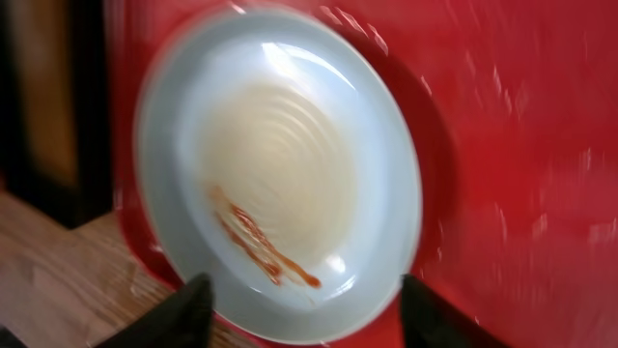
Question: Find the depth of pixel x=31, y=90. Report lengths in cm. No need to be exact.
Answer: 29 centimeters

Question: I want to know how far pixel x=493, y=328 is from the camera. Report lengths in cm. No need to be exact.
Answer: 14 centimeters

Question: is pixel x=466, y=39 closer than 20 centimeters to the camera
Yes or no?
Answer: yes

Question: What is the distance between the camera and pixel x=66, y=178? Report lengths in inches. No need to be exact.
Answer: 12 inches

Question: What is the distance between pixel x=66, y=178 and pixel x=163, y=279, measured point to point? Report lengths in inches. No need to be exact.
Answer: 6 inches

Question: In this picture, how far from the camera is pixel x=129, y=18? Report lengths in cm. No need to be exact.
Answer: 21 centimeters

